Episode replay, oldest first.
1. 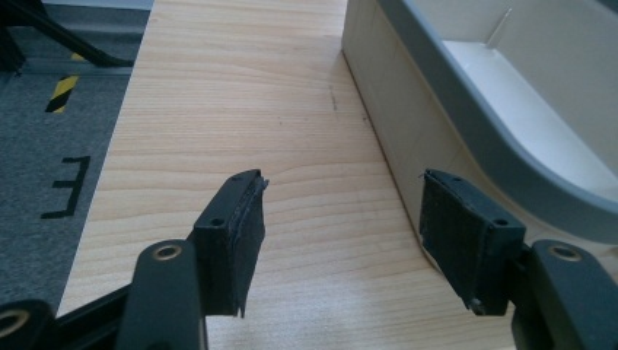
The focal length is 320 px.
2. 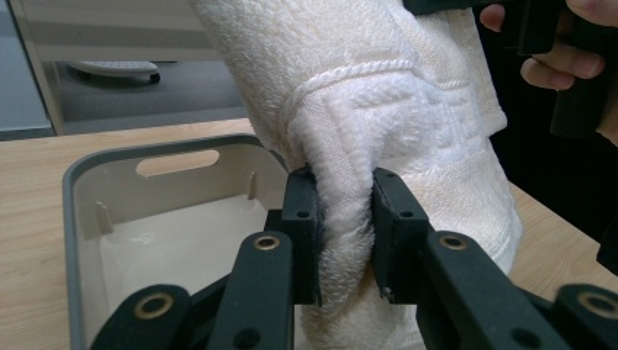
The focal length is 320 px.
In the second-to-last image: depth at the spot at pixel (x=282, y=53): 279 millimeters
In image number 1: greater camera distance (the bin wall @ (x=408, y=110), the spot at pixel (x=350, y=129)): the spot at pixel (x=350, y=129)
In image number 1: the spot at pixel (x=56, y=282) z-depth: 687 millimeters
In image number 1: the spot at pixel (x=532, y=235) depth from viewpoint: 90 millimeters
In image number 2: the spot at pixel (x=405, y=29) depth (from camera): 168 millimeters
